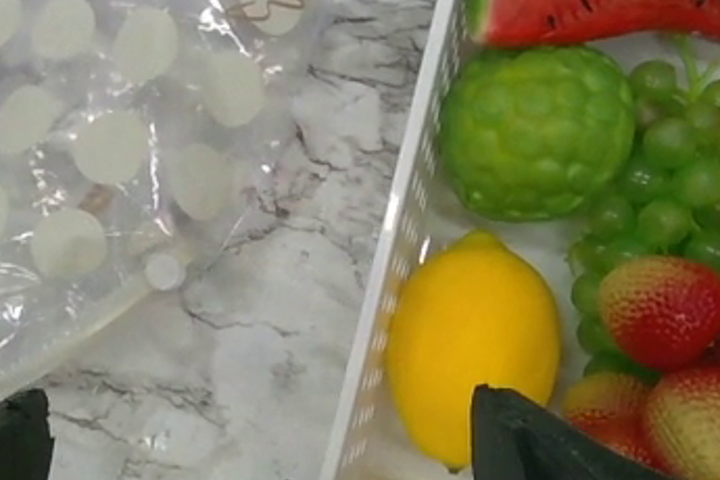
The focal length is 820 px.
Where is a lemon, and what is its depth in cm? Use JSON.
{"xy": [476, 318], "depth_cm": 29.4}
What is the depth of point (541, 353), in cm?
29.7
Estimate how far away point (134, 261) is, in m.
0.342
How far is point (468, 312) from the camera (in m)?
0.295
